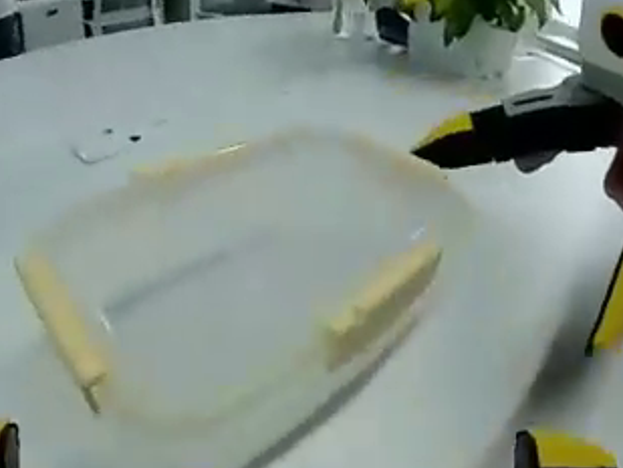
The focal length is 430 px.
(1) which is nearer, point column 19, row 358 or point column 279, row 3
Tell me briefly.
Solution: Closer: point column 19, row 358
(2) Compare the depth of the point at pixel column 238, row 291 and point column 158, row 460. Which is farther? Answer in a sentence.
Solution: The point at pixel column 238, row 291 is deeper.
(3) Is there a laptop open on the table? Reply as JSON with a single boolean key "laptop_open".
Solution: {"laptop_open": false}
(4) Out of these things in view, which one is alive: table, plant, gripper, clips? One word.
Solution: Plant
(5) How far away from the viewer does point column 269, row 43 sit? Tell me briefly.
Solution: Maybe 75.6 cm.
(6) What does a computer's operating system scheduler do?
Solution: It decides which process or thread gets to run on the CPU and when.
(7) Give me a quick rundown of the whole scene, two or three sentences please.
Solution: A clear plastic piece with pale yellow clips along its edges sits on a white tabletop. A black and yellow gripper reaches in from the right, and more yellow and black tips show at the bottom corners. A leafy green plant in a pale pot stands toward the back.
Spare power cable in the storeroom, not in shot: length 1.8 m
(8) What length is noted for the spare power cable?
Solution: The spare power cable is noted as 1.8 m long.
